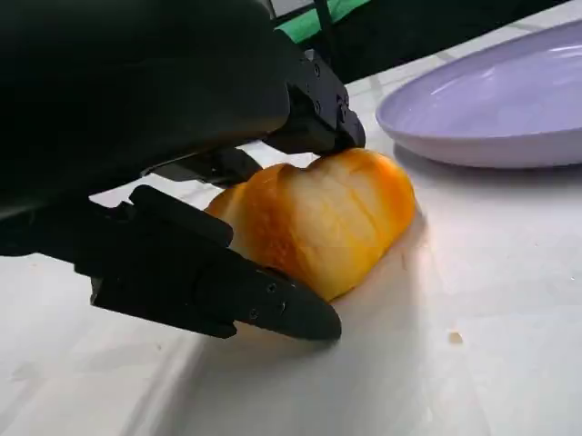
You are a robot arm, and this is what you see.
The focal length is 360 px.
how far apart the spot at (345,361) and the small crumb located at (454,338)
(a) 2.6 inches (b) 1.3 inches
(b) 1.3 inches
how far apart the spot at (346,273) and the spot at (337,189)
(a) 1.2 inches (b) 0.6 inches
(a) 1.2 inches
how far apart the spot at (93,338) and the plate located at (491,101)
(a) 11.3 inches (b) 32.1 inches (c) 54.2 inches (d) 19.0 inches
(a) 11.3 inches
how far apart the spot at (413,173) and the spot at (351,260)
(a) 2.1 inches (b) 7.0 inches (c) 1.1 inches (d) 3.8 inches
(d) 3.8 inches
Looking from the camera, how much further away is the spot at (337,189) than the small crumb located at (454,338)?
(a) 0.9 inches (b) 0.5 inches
(a) 0.9 inches
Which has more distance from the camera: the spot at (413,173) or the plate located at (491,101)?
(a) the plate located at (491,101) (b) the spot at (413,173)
(a) the plate located at (491,101)
